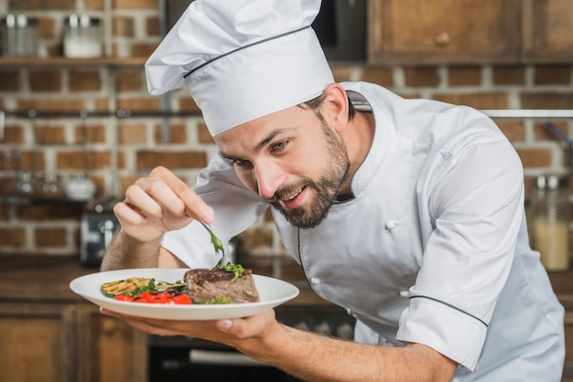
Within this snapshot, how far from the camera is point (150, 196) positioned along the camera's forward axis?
115cm

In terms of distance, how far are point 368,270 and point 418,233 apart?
13cm

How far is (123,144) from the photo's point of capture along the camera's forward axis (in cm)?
268

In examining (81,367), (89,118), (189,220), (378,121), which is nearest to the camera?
(189,220)

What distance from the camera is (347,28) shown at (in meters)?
2.48

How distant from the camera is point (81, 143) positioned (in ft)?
8.79

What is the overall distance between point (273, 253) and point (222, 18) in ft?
4.90

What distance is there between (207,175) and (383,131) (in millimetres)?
380

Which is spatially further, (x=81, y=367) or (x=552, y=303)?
(x=81, y=367)

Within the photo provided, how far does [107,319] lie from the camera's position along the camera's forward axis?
223 cm

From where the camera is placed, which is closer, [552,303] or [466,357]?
[466,357]

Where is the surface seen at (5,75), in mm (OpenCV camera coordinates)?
(-950, -392, 2670)

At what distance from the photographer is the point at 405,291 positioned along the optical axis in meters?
1.46

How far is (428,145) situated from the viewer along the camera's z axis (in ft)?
4.57

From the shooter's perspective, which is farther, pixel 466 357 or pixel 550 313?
pixel 550 313

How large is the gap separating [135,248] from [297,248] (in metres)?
0.38

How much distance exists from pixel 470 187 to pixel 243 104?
387 millimetres

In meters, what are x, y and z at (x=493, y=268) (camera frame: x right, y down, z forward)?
(0.32, 0.12, 1.22)

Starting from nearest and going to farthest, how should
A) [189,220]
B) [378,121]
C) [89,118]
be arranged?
[189,220] < [378,121] < [89,118]

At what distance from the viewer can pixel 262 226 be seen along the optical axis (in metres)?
2.65

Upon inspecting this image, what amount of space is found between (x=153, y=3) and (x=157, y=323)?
6.04ft

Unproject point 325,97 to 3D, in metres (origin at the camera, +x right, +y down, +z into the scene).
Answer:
(0.07, -0.16, 1.38)

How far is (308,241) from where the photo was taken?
59.9 inches
